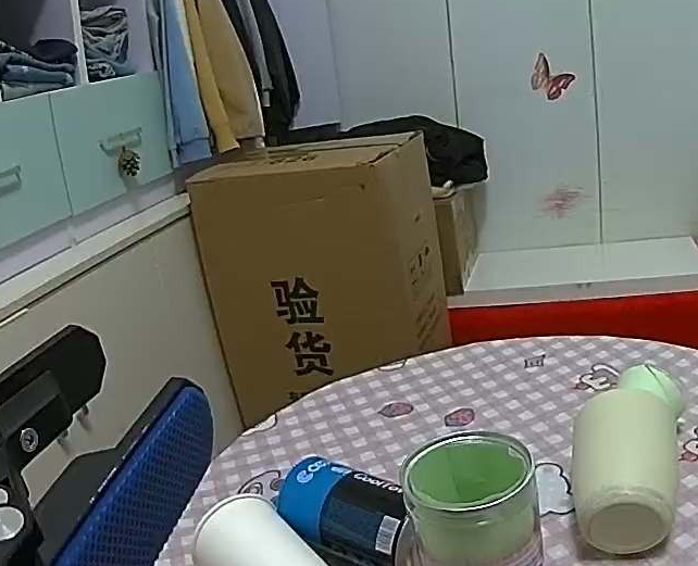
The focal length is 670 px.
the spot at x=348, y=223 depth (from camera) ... 1.28 meters
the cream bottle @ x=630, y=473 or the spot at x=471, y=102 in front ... The cream bottle @ x=630, y=473
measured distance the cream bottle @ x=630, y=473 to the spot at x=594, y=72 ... 1.56 meters
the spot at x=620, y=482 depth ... 0.38 meters
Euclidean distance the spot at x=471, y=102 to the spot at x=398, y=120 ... 0.21 meters
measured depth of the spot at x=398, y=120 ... 1.86 meters
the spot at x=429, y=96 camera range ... 1.85 meters
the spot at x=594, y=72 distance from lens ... 1.69 meters
